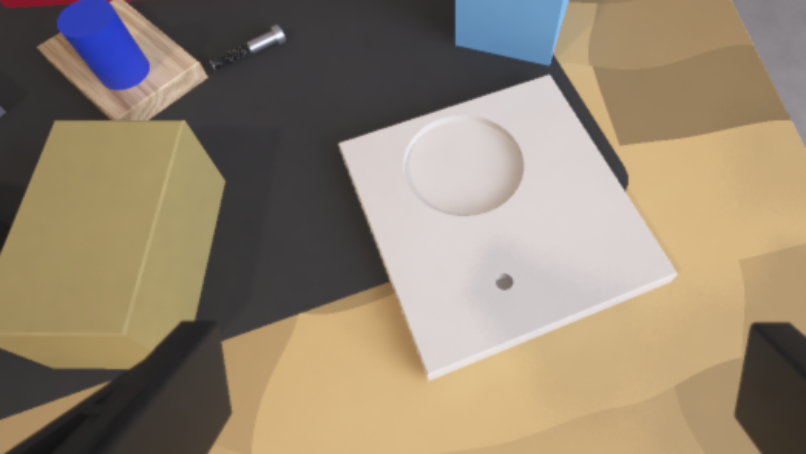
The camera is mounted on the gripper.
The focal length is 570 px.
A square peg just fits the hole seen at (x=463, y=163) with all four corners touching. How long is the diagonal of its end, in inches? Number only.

2

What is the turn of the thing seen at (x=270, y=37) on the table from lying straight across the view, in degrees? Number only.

33

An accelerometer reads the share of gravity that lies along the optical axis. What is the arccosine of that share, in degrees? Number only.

28

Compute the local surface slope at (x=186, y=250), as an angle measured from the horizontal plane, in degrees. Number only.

90

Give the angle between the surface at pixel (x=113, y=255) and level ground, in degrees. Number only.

0

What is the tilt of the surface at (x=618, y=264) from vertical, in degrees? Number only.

90

